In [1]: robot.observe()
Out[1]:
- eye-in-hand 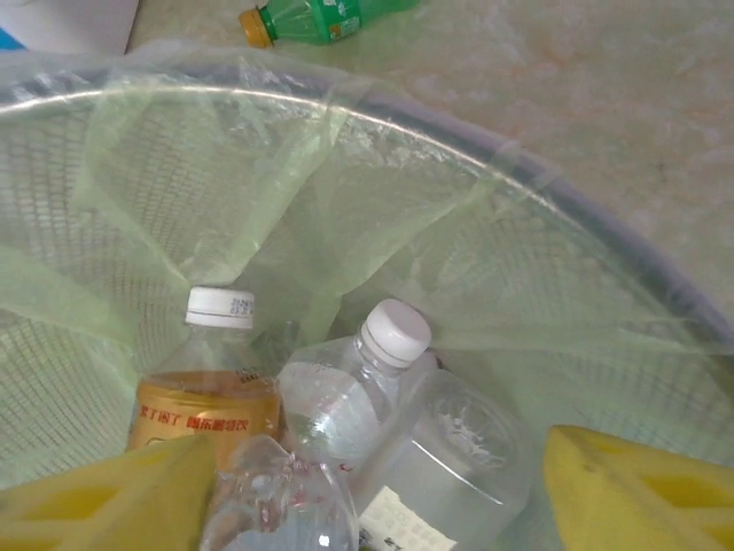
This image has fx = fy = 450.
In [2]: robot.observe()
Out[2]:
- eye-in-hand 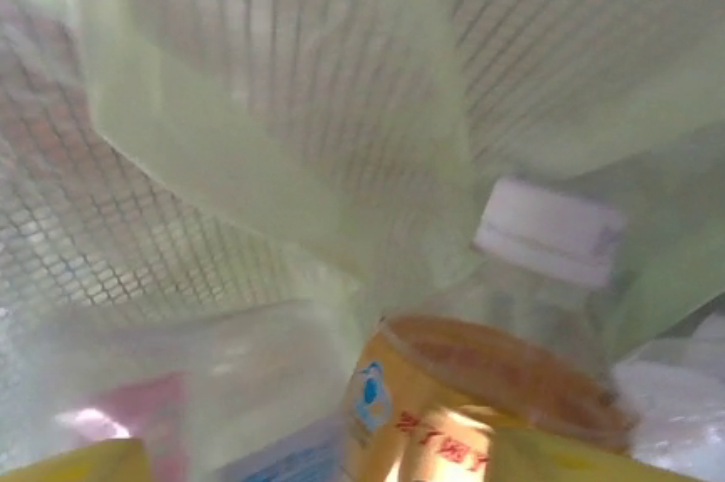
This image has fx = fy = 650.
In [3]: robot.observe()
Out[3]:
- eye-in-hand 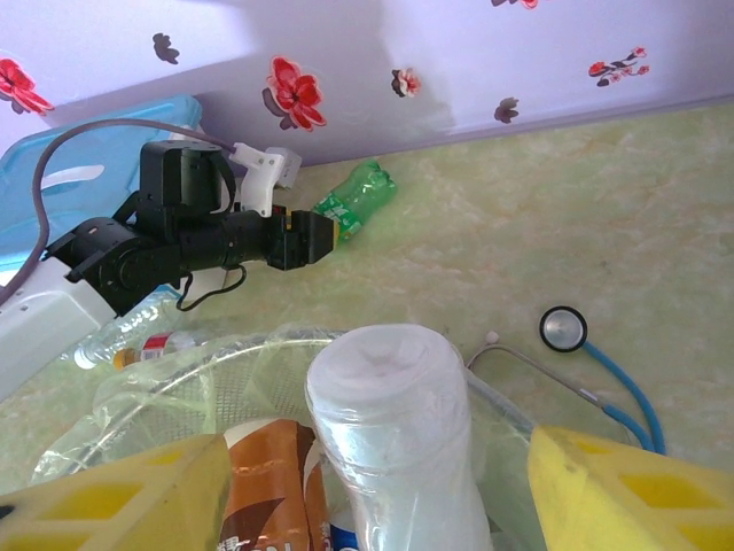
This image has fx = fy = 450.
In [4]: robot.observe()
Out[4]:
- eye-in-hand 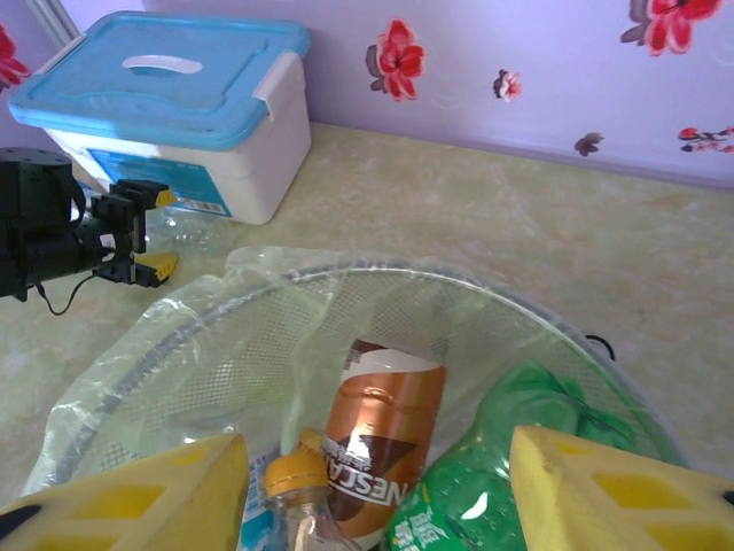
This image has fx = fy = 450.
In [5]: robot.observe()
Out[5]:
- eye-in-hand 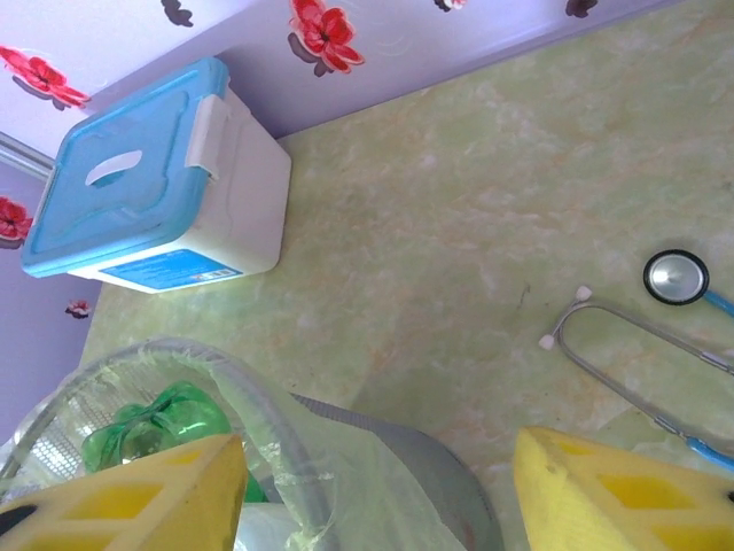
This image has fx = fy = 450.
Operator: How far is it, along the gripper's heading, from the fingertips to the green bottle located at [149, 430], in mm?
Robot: 84
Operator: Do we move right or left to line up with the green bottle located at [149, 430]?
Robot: left
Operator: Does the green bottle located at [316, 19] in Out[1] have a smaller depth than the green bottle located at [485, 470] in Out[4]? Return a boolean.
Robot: False
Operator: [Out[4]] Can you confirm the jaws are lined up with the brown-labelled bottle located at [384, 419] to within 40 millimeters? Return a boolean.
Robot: False
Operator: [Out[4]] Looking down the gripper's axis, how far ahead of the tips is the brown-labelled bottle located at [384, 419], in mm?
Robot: 106
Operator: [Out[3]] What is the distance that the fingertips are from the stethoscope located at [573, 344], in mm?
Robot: 395
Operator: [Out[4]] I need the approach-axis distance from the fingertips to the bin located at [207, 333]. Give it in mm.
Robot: 118
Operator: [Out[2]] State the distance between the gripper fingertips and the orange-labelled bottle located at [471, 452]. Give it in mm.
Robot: 46
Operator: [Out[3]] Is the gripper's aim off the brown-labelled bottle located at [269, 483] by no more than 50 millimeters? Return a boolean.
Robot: False
